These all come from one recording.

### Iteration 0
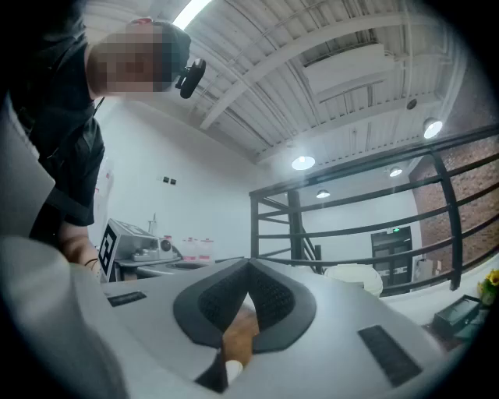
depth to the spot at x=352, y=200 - 0.6 meters.

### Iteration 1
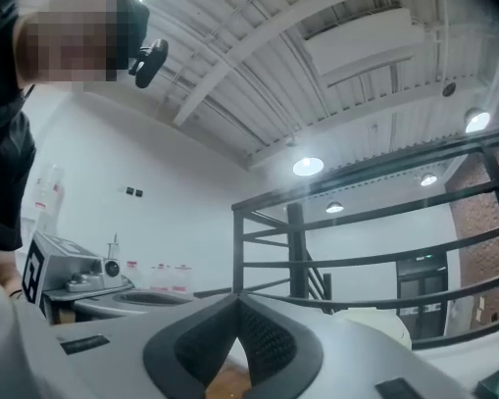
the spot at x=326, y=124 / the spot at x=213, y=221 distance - 3.0 meters.
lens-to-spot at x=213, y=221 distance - 2.6 meters.
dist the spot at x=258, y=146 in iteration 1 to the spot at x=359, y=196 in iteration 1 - 4.3 meters.
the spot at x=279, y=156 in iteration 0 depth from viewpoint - 3.8 meters.
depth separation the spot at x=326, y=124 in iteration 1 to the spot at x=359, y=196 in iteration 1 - 2.2 meters.
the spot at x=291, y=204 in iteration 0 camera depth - 2.1 meters.
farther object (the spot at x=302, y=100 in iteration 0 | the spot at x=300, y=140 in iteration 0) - The spot at x=300, y=140 in iteration 0.
